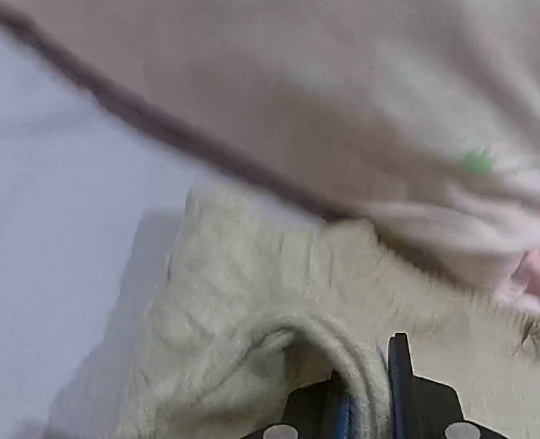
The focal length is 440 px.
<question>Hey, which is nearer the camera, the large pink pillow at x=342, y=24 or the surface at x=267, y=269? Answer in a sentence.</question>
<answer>Weighing the large pink pillow at x=342, y=24 against the surface at x=267, y=269 for camera distance, the nearer is the large pink pillow at x=342, y=24.</answer>
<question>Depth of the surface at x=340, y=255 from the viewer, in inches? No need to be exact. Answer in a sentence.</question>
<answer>The surface at x=340, y=255 lies at roughly 9 inches from the camera.</answer>
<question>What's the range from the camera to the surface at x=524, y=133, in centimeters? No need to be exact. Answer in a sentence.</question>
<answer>Seen from the camera, the surface at x=524, y=133 lies at a depth of 20 centimeters.</answer>
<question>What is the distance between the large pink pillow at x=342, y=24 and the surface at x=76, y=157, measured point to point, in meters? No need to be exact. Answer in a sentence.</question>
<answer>The actual distance between the large pink pillow at x=342, y=24 and the surface at x=76, y=157 is close to 0.12 meters.</answer>
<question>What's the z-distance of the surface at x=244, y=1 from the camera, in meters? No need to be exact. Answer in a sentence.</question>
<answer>In this image, the depth of the surface at x=244, y=1 is roughly 0.15 meters.</answer>
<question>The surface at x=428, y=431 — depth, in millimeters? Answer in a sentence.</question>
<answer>The z-distance from the camera to the surface at x=428, y=431 is 75 millimeters.</answer>
